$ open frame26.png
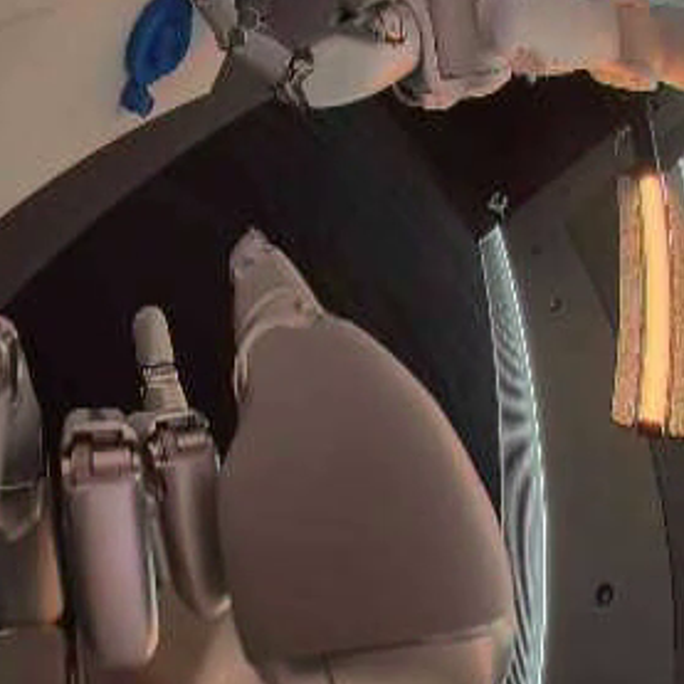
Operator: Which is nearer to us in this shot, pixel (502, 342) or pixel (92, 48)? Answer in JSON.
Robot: {"result": "pixel (92, 48)"}
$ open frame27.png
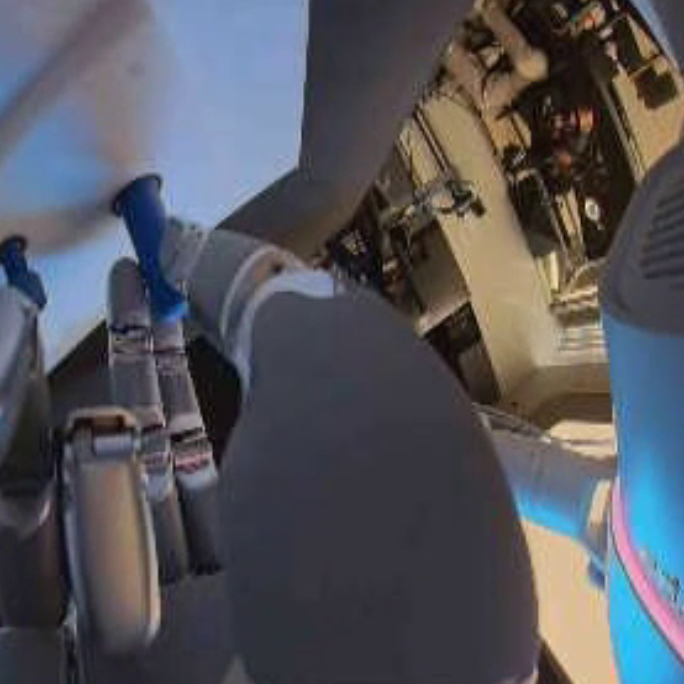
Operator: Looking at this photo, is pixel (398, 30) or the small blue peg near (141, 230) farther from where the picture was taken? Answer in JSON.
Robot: {"result": "pixel (398, 30)"}
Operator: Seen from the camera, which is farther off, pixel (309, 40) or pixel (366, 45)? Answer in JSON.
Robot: {"result": "pixel (366, 45)"}
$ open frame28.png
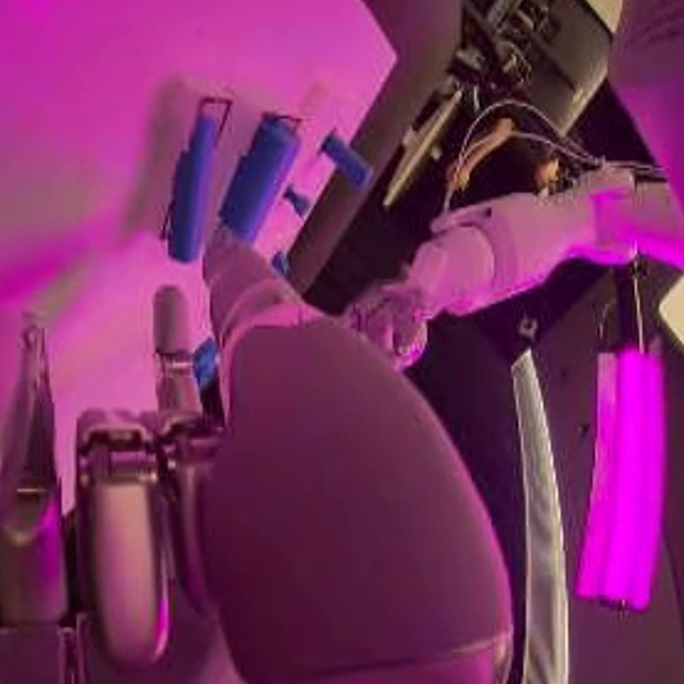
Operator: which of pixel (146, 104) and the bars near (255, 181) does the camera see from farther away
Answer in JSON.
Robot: {"result": "bars near (255, 181)"}
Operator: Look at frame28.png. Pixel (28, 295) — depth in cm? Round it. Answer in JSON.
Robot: {"result_cm": 8}
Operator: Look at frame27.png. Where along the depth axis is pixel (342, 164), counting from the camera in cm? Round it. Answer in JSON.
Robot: {"result_cm": 29}
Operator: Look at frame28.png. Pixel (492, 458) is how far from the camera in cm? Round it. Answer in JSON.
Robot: {"result_cm": 212}
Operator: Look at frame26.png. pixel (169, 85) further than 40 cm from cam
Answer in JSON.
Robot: {"result": false}
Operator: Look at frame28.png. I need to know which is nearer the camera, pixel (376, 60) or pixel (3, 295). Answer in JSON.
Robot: {"result": "pixel (3, 295)"}
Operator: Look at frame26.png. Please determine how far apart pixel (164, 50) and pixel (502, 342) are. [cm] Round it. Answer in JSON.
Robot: {"result_cm": 267}
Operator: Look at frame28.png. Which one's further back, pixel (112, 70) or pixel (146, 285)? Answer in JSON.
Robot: {"result": "pixel (146, 285)"}
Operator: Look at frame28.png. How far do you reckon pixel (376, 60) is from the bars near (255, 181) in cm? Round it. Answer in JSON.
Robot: {"result_cm": 19}
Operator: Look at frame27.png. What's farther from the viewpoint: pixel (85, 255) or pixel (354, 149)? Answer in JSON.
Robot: {"result": "pixel (354, 149)"}
